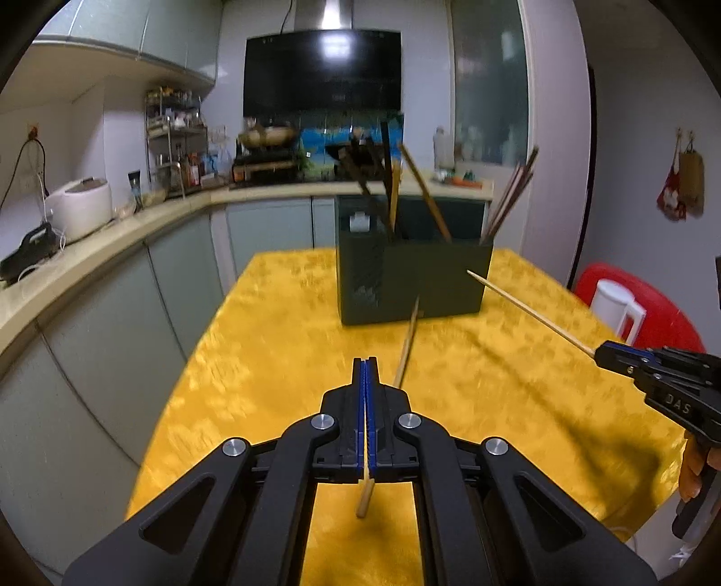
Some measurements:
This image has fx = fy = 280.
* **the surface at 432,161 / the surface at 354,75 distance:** 0.684 m
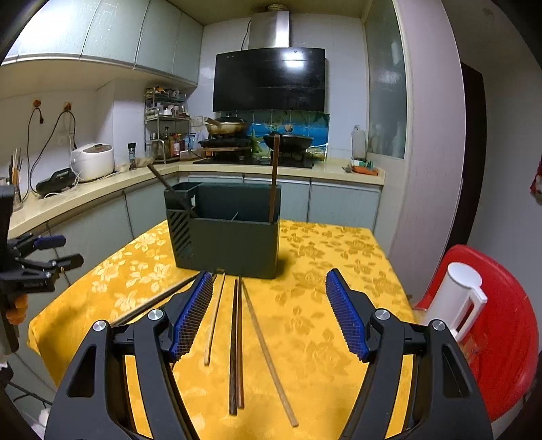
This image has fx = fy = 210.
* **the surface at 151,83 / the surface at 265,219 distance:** 1.527 m
